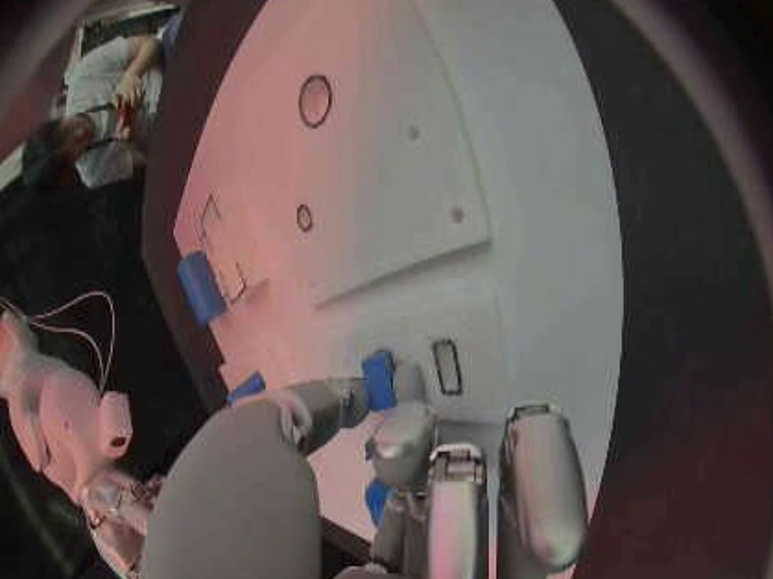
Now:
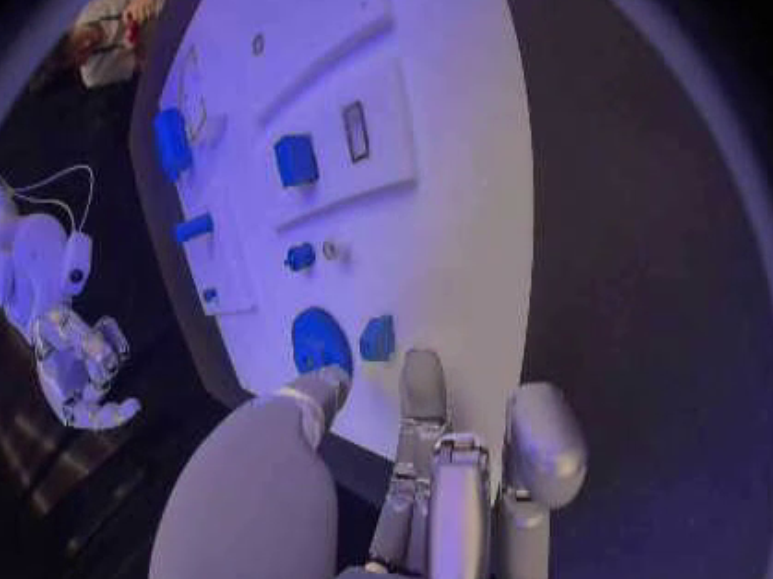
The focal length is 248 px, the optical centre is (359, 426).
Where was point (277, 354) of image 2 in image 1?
[342, 496]
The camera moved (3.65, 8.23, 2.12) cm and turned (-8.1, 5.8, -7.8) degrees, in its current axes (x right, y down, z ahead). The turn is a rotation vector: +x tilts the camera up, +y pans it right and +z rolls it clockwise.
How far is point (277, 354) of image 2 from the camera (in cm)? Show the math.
Match in image 1: (342, 496)
Lens distortion: too large to triangulate
Estimated depth ≈ 26.0 cm
